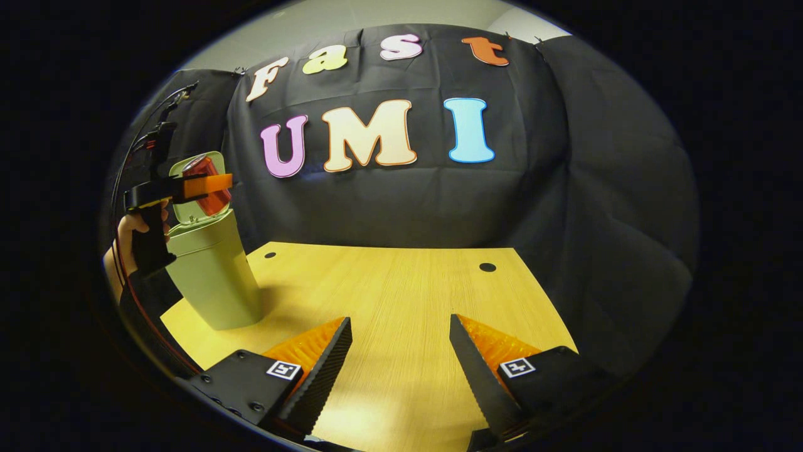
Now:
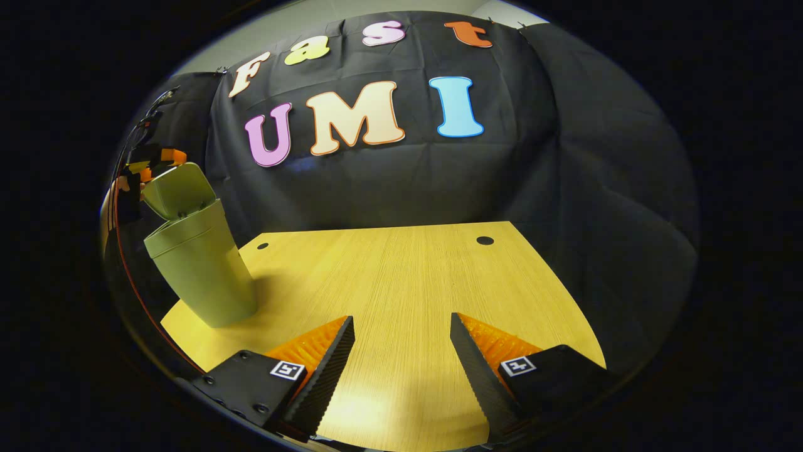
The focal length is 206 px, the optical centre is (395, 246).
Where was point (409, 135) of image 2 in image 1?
[421, 158]
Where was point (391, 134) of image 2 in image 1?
[403, 155]
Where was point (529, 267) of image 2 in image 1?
[527, 294]
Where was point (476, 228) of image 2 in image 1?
[480, 254]
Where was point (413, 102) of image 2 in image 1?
[426, 124]
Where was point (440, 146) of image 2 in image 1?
[450, 171]
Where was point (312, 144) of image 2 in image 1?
[325, 159]
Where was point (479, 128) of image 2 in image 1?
[490, 154]
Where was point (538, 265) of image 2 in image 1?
[536, 292]
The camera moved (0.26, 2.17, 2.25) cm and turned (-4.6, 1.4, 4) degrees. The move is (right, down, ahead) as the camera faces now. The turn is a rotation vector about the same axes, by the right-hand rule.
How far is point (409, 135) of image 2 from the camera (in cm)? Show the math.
Same point in image 1: (421, 158)
Lens distortion: too large to triangulate
Depth ≈ 59.1 cm
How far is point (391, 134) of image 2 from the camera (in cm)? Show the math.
Same point in image 1: (403, 155)
Lens distortion: too large to triangulate
Depth ≈ 59.7 cm
